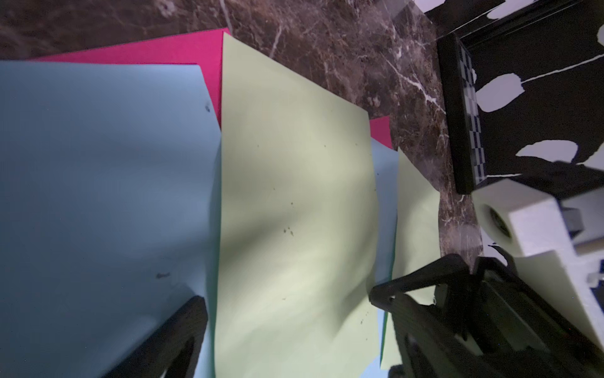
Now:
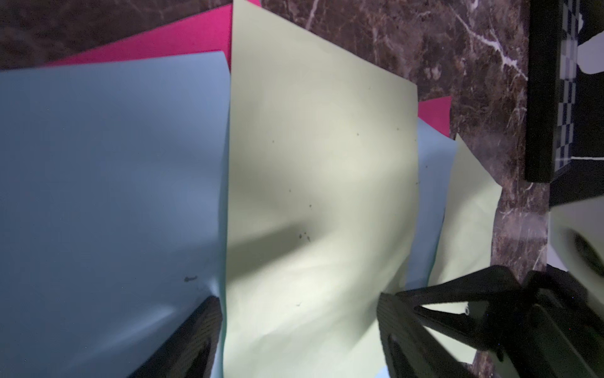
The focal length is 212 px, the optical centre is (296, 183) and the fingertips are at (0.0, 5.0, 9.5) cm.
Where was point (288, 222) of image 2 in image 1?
[274, 218]
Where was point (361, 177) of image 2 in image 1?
[331, 182]
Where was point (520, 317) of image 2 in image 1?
[473, 294]
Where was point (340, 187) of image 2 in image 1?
[316, 189]
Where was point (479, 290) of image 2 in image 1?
[438, 274]
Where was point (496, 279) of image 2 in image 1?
[451, 263]
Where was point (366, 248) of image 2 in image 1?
[341, 245]
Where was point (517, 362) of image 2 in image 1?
[477, 338]
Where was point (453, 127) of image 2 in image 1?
[394, 145]
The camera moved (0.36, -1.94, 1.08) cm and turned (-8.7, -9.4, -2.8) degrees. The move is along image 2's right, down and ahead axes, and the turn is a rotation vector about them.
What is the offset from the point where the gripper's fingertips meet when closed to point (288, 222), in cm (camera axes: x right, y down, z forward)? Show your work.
Same point in image 1: (274, 218)
Lens distortion: small
Corrected for the turn = (274, 218) rotated by (8.7, 9.4, 2.8) degrees = (308, 185)
Disparity in y = 185 - 222 = -37 px
Pixels from centre = 185 - 183 = 2 px
Depth = (focal length * move down - pixels from centre * move ahead) / disparity = (212 * (-1.94) - 2 * 1.08) / (-37) = (-411.28 - 2.16) / (-37) = -413.44 / (-37) = 11.2 cm
Right of the camera ~ -0.4 cm
Down from the camera ~ 1.9 cm
From the fingertips = (right, down, depth) - fingertips = (-0.4, 1.9, 11.2) - (0.0, 5.0, 9.5) = (-0.4, -3.1, 1.7) cm
Is that point where the fingertips would close? no
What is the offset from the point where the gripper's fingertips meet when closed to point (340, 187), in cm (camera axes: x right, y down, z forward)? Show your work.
Same point in image 1: (316, 189)
Lens distortion: small
Corrected for the turn = (316, 189) rotated by (8.7, 9.4, 2.8) degrees = (353, 158)
Disparity in y = 158 - 187 = -29 px
Pixels from centre = 158 - 183 = -25 px
Depth = (focal length * move down - pixels from centre * move ahead) / disparity = (212 * (-1.94) - (-25) * 1.08) / (-29) = (-411.28 - (-27)) / (-29) = -384.28 / (-29) = 13.3 cm
Right of the camera = (x - centre x) * depth / focal length = (340 - 296) * 13.3 / 212 = 2.8 cm
Down from the camera = (y - centre y) * depth / focal length = (187 - 183) * 13.3 / 212 = 0.3 cm
From the fingertips = (right, down, depth) - fingertips = (2.8, 0.3, 13.3) - (0.0, 5.0, 9.5) = (2.8, -4.7, 3.8) cm
Is that point where the fingertips would close? no
